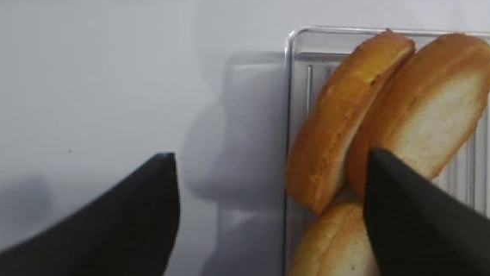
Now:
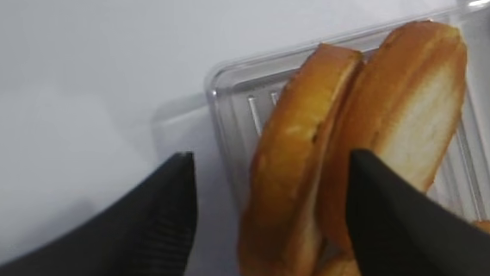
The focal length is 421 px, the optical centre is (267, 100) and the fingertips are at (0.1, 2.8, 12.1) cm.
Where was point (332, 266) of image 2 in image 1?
[344, 205]
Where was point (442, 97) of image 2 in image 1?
[467, 100]
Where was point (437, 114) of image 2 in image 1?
[459, 113]
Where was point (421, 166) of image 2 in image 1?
[436, 152]
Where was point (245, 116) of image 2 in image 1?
[302, 79]
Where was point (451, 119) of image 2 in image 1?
[468, 126]
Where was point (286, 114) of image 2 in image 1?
[355, 62]
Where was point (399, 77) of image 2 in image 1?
[443, 63]
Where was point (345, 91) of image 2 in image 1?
[399, 64]
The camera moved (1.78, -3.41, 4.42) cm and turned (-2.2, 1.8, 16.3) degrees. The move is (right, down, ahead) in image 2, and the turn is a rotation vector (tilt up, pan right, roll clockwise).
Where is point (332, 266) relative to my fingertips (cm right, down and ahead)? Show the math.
Same point in image 1: (344, 205)
Lens distortion: small
Without the rotation = (344, 205) rotated by (2.2, -1.8, -16.3) degrees = (354, 164)
Parallax in y = 164 - 266 = -102 px
Pixels from centre = 164 - 100 = 64 px
Depth = (focal length * move down - pixels from centre * move ahead) / parallax = (421 * (-3.41) - 64 * 4.42) / (-102) = (-1435.61 - 282.88) / (-102) = -1718.49 / (-102) = 16.8 cm
Right of the camera = (x - centre x) * depth / focal length = (332 - 267) * 16.8 / 421 = 2.6 cm
Down from the camera = (y - centre y) * depth / focal length = (266 - 100) * 16.8 / 421 = 6.6 cm
From the fingertips = (right, down, depth) - fingertips = (2.6, 6.6, 16.8) - (0.1, 2.8, 12.1) = (2.5, 3.8, 4.7) cm
Between the fingers? no
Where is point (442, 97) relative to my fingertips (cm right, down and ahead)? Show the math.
Same point in image 1: (467, 100)
Lens distortion: small
Without the rotation = (467, 100) rotated by (2.2, -1.8, -16.3) degrees = (442, 30)
Parallax in y = 30 - 97 = -67 px
Pixels from centre = 30 - 100 = -70 px
Depth = (focal length * move down - pixels from centre * move ahead) / parallax = (421 * (-3.41) - (-70) * 4.42) / (-67) = (-1435.61 - (-309.4)) / (-67) = -1126.21 / (-67) = 16.8 cm
Right of the camera = (x - centre x) * depth / focal length = (442 - 267) * 16.8 / 421 = 7.0 cm
Down from the camera = (y - centre y) * depth / focal length = (97 - 100) * 16.8 / 421 = -0.1 cm
From the fingertips = (right, down, depth) - fingertips = (7.0, -0.1, 16.8) - (0.1, 2.8, 12.1) = (6.9, -2.9, 4.7) cm
Between the fingers? no
